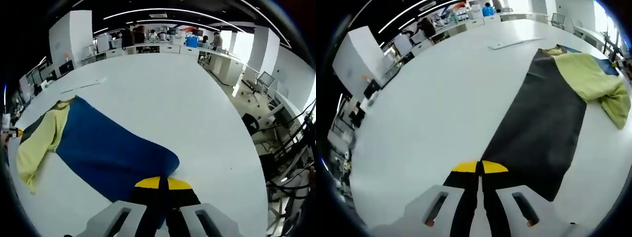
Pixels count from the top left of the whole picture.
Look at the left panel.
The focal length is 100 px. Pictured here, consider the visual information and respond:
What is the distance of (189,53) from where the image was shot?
166.0 centimetres

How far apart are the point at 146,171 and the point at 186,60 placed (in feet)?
2.13

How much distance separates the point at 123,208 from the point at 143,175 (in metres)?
0.06

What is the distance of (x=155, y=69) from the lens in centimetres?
39.8

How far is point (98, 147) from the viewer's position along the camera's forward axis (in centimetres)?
14.6

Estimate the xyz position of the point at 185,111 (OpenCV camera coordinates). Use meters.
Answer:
(0.049, -0.032, 0.206)

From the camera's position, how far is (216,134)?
0.531 ft

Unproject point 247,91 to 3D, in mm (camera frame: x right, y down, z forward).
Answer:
(2426, -1020, 2079)

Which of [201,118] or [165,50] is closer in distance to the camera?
[201,118]

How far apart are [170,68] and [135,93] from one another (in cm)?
24.6

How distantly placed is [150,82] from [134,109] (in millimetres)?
138

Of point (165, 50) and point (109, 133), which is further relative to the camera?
point (165, 50)

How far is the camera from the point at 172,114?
20.1 cm

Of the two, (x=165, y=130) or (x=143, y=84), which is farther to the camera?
(x=143, y=84)

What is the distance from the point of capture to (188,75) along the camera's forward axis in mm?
361

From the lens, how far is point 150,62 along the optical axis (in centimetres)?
46.9

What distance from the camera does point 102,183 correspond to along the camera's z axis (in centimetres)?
10.9
